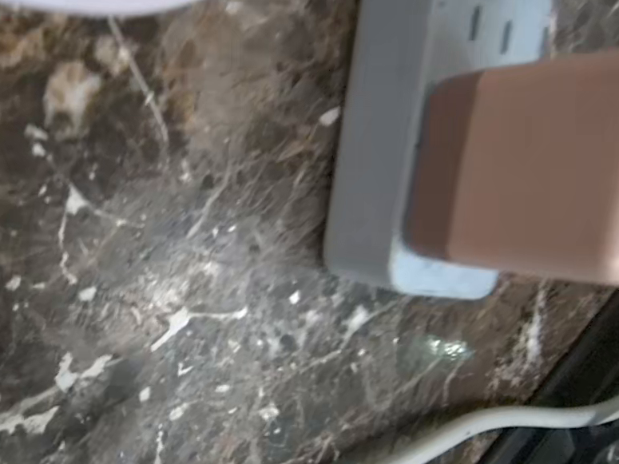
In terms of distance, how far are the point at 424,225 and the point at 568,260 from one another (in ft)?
0.105

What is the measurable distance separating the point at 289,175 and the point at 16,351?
8.8cm

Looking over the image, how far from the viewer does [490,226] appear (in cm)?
13.5

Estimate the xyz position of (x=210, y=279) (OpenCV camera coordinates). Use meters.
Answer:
(-0.027, 0.012, 0.146)

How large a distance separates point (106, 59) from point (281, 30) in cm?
5.2

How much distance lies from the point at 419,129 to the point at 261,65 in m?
0.043

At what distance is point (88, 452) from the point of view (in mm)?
124

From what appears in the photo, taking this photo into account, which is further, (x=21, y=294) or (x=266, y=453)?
(x=266, y=453)

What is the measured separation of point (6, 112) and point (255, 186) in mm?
69

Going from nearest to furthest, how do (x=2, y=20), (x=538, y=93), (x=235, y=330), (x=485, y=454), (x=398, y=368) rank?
1. (x=2, y=20)
2. (x=538, y=93)
3. (x=235, y=330)
4. (x=398, y=368)
5. (x=485, y=454)

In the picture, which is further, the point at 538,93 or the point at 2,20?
the point at 538,93

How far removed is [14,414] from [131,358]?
0.032m

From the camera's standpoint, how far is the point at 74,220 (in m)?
0.119

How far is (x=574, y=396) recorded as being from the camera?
263mm

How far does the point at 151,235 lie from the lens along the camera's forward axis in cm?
13.3

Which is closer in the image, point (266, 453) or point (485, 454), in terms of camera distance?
point (266, 453)

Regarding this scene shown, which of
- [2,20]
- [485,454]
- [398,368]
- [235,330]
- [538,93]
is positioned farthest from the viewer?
[485,454]

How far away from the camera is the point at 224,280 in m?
0.149

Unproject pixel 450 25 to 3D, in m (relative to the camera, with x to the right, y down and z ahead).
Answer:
(0.031, -0.047, 0.156)

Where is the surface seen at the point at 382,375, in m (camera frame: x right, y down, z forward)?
(0.022, 0.046, 0.194)

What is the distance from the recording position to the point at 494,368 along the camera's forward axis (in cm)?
23.4

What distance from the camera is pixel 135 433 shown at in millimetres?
133

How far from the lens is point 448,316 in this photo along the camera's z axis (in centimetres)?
21.3
